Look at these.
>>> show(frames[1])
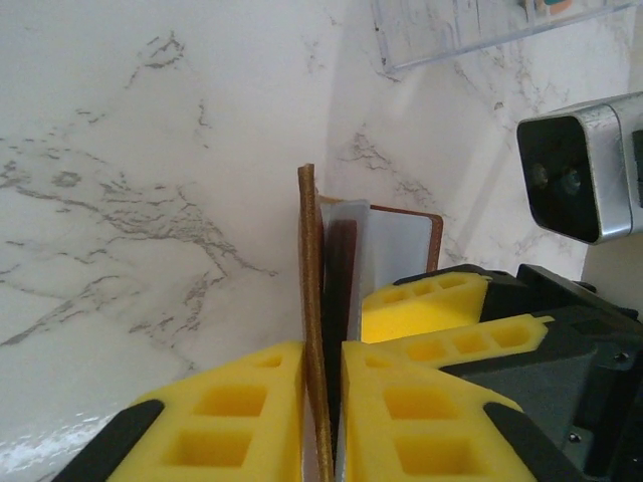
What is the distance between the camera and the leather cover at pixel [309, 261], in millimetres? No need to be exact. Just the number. 82
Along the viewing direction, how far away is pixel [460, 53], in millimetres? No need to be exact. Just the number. 214
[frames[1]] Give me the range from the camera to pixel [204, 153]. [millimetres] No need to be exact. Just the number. 121
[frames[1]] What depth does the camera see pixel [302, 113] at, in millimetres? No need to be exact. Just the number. 147
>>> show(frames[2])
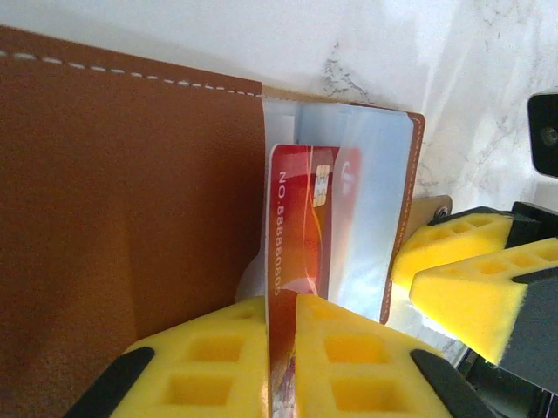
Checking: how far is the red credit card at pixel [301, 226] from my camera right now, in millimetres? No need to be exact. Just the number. 85
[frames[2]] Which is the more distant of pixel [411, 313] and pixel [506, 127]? pixel [506, 127]
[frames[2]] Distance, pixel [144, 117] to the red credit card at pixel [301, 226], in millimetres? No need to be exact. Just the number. 44
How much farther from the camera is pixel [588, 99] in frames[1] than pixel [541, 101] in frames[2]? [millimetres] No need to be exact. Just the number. 249
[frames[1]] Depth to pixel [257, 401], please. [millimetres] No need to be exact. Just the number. 69
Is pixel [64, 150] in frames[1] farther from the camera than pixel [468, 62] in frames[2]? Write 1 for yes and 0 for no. 0
